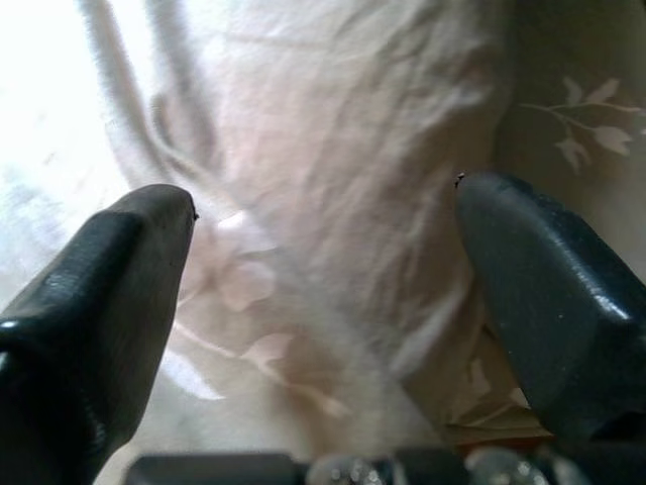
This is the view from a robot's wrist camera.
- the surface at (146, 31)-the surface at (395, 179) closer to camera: The surface at (395, 179).
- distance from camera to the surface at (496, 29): 0.174 meters.
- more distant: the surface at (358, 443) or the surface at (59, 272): The surface at (358, 443).
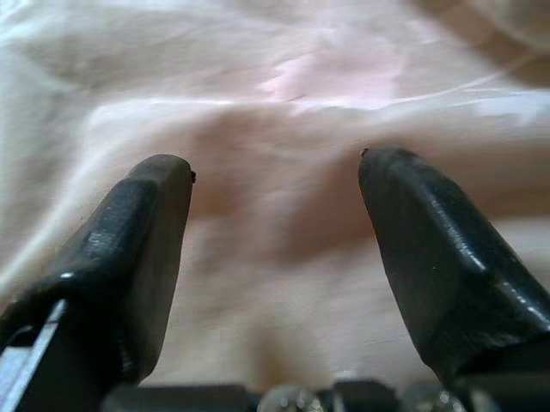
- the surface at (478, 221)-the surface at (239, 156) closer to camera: The surface at (478, 221).
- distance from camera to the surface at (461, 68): 0.143 meters.
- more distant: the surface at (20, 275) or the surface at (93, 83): The surface at (93, 83).
